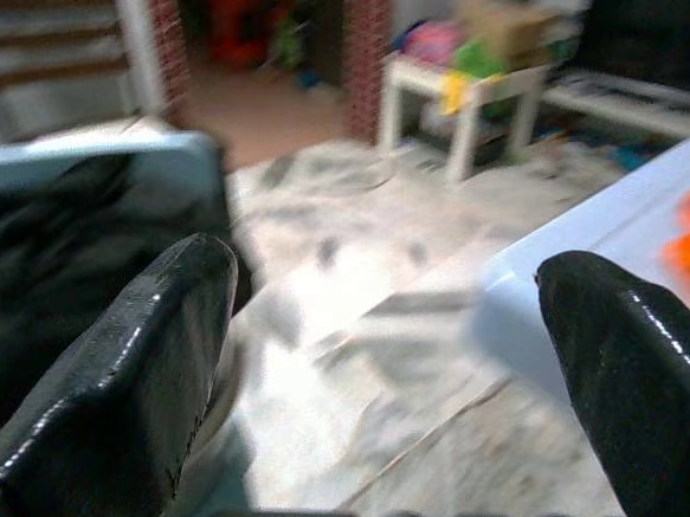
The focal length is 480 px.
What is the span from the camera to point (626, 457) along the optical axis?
0.238 feet

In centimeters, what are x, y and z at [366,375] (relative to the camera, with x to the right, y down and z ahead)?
(5.0, 27.4, 111.9)

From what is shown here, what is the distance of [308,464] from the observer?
0.940 m

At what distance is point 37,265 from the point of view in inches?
15.19

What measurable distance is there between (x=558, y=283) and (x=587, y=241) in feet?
0.532

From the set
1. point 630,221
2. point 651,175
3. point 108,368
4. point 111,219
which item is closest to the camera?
point 108,368

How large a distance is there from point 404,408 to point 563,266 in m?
1.011

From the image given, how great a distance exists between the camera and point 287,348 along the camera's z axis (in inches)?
46.51

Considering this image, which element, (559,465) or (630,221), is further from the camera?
(559,465)

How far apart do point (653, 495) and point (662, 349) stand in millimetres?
21

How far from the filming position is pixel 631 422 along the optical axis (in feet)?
0.232

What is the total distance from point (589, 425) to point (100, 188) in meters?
0.467

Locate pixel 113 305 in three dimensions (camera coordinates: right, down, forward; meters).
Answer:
(-0.033, 0.007, 0.069)

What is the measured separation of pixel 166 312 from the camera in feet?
0.225

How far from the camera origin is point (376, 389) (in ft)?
3.562

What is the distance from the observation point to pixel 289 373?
3.676 ft

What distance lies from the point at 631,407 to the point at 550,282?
0.032 metres

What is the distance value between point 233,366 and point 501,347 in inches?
17.15

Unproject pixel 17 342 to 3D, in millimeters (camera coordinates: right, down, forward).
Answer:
(-214, 55, 315)

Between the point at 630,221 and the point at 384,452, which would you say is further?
the point at 384,452

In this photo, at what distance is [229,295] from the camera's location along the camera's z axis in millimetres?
98

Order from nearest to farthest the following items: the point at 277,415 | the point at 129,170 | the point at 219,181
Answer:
the point at 129,170, the point at 219,181, the point at 277,415

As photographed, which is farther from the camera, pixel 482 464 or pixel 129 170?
pixel 482 464
